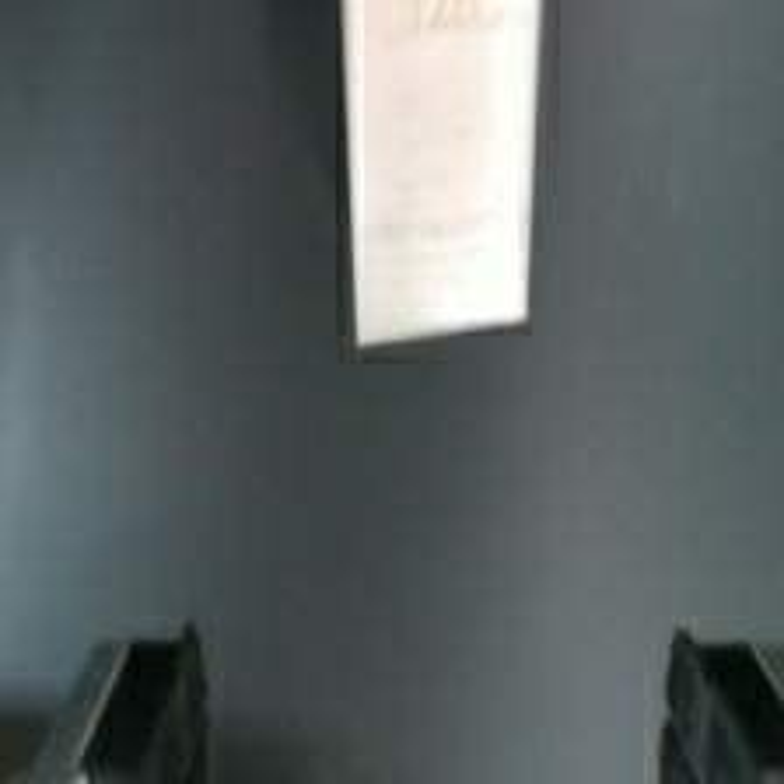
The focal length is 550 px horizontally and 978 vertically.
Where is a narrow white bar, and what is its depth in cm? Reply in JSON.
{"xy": [442, 92], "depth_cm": 8.9}
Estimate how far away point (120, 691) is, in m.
0.071
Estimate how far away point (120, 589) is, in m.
0.141
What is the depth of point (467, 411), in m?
0.138
